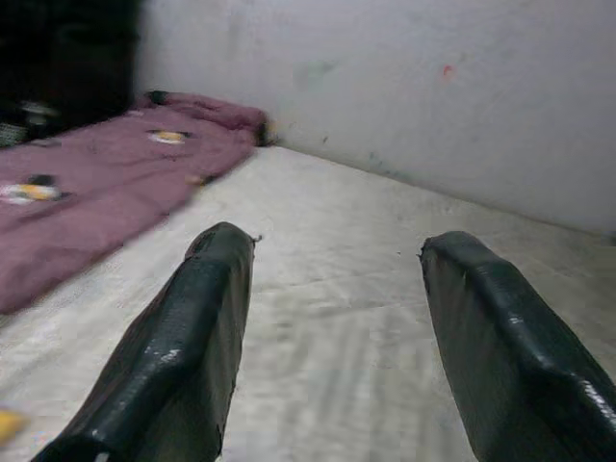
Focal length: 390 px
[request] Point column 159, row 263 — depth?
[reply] roughly 71.4 centimetres
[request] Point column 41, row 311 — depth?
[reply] roughly 56.5 centimetres
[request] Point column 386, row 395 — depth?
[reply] roughly 55.8 centimetres
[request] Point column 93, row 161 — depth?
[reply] roughly 96.0 centimetres
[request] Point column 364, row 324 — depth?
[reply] roughly 67.9 centimetres
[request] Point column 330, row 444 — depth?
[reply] roughly 47.7 centimetres
